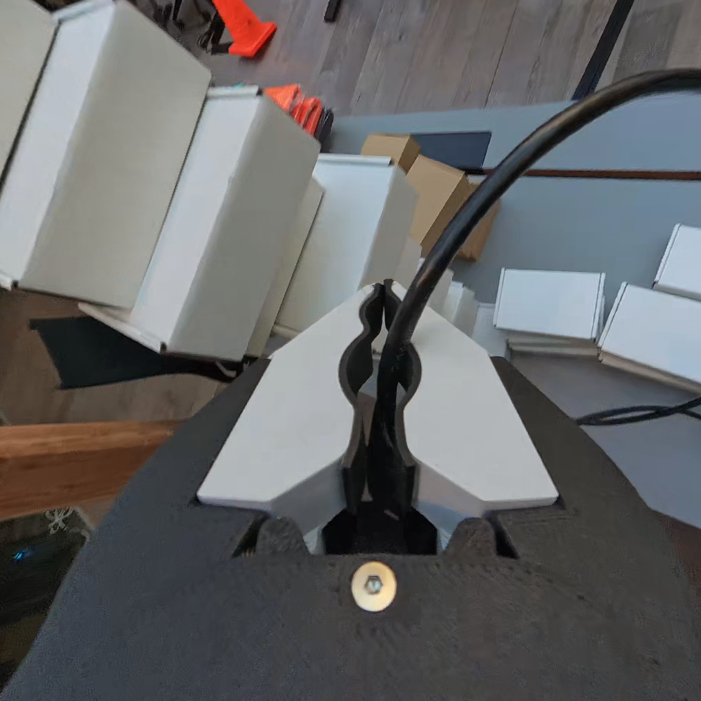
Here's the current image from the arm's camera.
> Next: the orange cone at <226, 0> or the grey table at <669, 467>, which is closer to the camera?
The grey table.
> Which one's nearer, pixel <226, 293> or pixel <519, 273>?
Pixel <226, 293>.
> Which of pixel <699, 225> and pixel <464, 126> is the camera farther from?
Pixel <464, 126>.
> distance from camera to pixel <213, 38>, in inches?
116.8in.
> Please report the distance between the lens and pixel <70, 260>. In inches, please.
8.1in.
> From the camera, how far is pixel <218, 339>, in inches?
9.2in.
